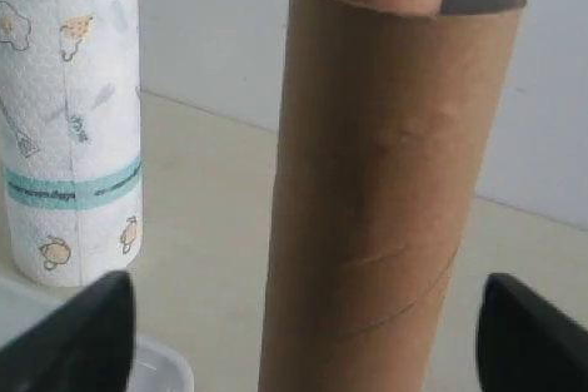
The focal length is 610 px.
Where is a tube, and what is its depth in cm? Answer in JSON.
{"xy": [379, 226], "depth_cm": 13.4}
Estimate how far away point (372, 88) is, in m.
0.119
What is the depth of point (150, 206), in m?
0.479
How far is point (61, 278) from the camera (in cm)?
39.4
